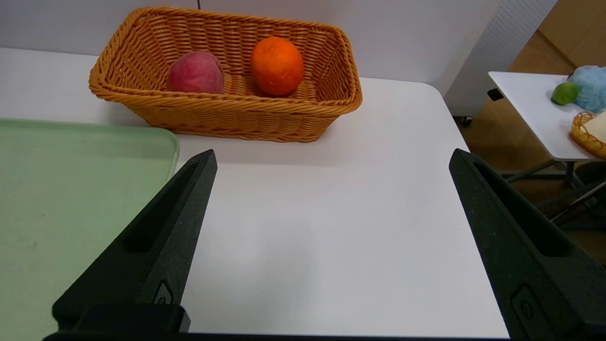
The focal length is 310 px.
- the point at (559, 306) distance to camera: 6.9 cm
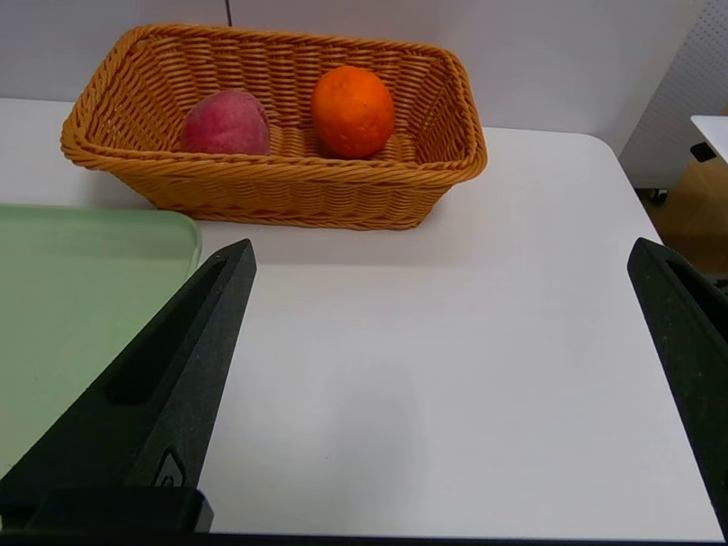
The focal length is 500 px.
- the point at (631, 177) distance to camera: 155.4 cm
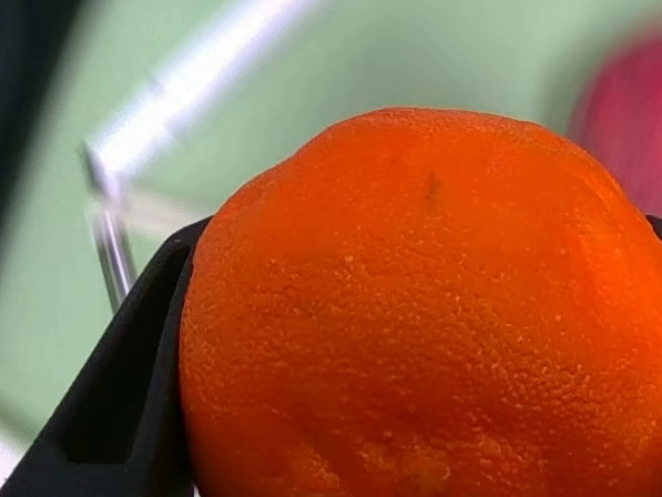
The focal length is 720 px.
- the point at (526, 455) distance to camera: 7.8 cm
